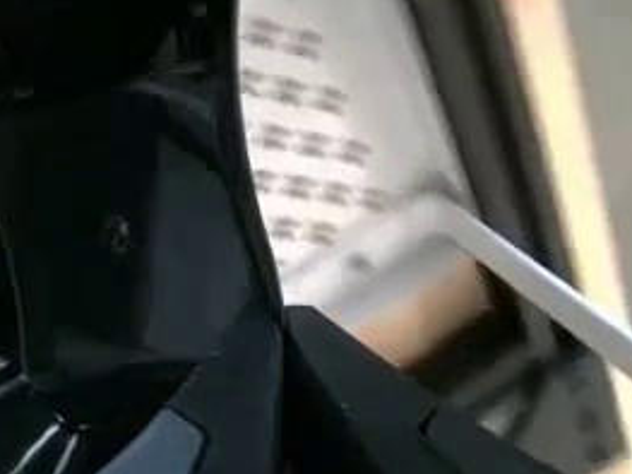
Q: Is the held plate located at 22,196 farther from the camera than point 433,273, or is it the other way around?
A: point 433,273
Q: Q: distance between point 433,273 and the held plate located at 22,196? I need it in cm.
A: 11.7 centimetres
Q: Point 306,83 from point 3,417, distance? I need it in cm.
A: 9.6 centimetres
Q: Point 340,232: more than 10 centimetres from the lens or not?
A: yes
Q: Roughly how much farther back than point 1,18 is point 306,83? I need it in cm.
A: 5.3 centimetres
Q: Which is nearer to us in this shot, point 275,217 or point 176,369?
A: point 176,369
